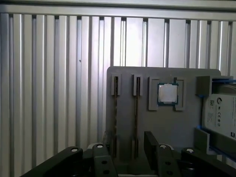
Compute the depth of the grey fixture plate at (x=125, y=78) in camera coordinates. In centimeters, please. Number only.
25.7
What is the direct line distance between the grey fixture plate at (x=125, y=78) and the spot at pixel (x=141, y=169), in centimeters? Number only.
16.7
From this vantage point, how far off is the processor chip at (x=167, y=93), in centimeters? Number only.
25.0
Next, the distance between the processor chip at (x=167, y=93) and the spot at pixel (x=49, y=27). In centimeters, please. Number only.
23.7
Judge whether the spot at pixel (x=135, y=104) lies more than 60 cm away from the camera. Reply YES or NO.
NO
the depth at the spot at pixel (x=4, y=88), in centimeters? Number only.
26.1
I'm checking: the spot at pixel (x=141, y=169) further than 12 cm from the camera? Reply YES or NO.
YES
Tell me the distance from the viewpoint to the spot at pixel (x=5, y=122). In centimeters, please. Number only.
26.3
